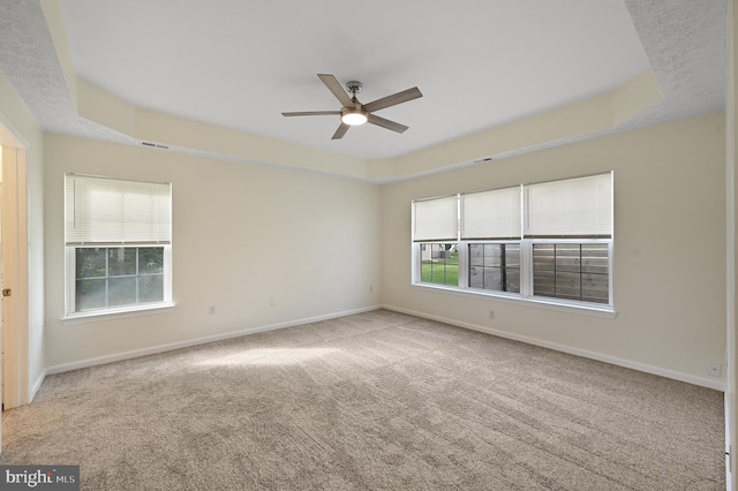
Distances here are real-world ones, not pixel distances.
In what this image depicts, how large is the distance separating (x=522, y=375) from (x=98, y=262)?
4.89m

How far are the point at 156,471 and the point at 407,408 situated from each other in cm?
177

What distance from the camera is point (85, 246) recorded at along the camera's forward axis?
357cm

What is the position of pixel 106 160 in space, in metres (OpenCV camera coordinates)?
(-3.01, -0.97, 3.66)

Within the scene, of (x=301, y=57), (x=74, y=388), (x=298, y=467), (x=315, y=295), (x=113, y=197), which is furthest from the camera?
(x=315, y=295)

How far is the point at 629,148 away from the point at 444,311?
3.28 metres

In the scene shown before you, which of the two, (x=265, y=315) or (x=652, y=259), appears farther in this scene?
(x=265, y=315)

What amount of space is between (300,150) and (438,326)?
11.5 feet

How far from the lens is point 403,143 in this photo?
15.9 feet

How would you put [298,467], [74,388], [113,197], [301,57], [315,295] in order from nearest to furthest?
[298,467] < [301,57] < [74,388] < [113,197] < [315,295]

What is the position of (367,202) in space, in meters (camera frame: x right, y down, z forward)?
(-0.03, -0.85, 6.27)

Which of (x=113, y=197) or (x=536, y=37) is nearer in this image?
(x=536, y=37)

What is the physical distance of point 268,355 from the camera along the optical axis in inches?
153

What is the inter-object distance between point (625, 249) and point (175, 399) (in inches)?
187

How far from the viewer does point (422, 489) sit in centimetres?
180

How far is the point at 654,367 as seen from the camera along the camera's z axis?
3287 millimetres

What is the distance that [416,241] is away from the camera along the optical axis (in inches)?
232

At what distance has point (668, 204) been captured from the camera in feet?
10.6

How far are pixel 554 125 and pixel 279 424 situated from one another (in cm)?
415

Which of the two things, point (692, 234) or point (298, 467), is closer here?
point (298, 467)

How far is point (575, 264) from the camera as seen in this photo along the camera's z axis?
13.3 feet

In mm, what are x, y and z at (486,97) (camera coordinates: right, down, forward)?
(1208, -1529, 3299)

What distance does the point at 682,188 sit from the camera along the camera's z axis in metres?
3.14
